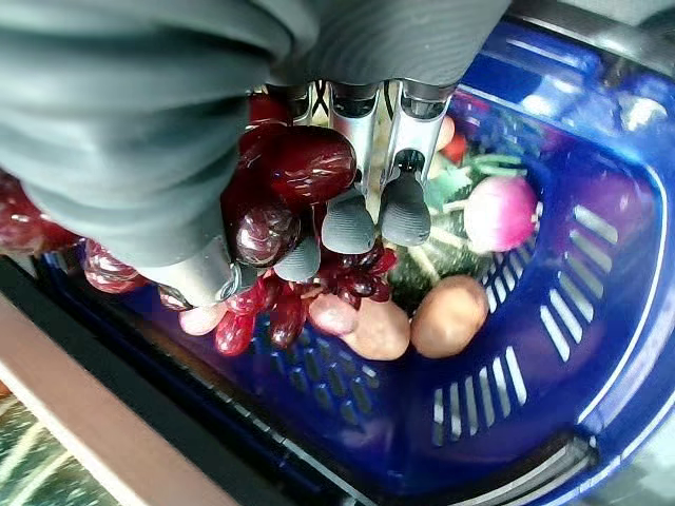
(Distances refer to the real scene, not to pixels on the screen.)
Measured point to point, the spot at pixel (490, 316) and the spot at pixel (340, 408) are 177 mm apart.
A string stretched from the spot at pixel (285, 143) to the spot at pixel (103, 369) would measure 282 mm.
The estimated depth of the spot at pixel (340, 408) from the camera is 326 mm.
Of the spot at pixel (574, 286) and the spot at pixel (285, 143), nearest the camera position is the spot at pixel (285, 143).
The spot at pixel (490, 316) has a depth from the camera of 339 mm.
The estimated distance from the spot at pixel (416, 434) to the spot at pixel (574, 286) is 185 mm.
